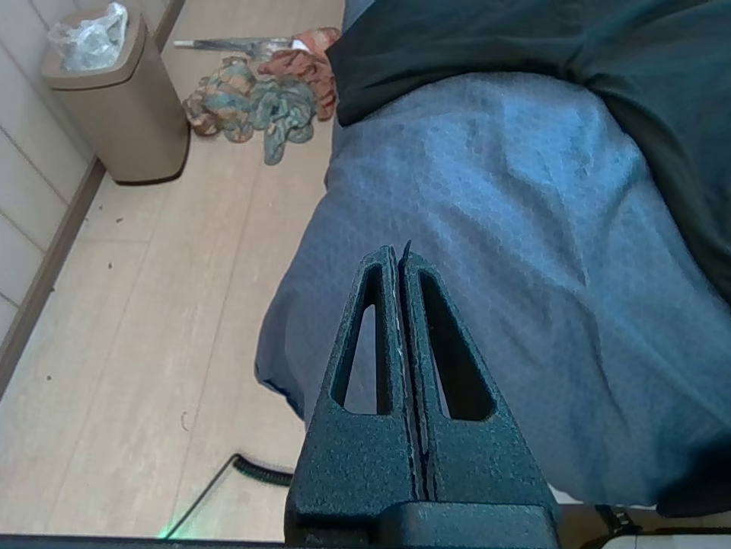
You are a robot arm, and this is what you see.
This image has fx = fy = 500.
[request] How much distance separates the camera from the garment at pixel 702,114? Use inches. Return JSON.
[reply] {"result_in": 13}
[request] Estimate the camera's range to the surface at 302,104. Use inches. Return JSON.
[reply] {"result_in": 48}
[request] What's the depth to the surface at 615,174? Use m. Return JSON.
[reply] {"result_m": 0.32}
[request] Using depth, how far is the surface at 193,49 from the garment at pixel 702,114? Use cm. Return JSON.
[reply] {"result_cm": 131}
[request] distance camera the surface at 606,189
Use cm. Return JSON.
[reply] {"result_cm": 31}
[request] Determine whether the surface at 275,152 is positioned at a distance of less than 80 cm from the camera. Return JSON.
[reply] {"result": false}
